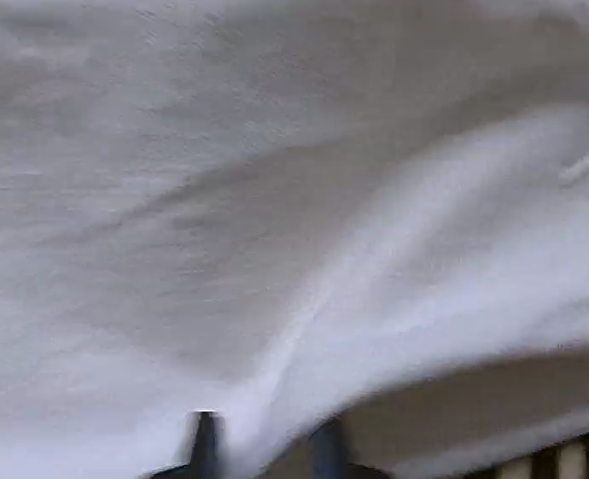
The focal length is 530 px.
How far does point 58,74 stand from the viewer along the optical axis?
125 mm

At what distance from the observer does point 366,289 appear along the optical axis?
5.08 inches

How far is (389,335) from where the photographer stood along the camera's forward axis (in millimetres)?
126

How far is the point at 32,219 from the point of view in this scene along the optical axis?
12.7 cm

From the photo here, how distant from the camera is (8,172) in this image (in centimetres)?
12.5

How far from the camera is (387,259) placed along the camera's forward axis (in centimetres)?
13.0
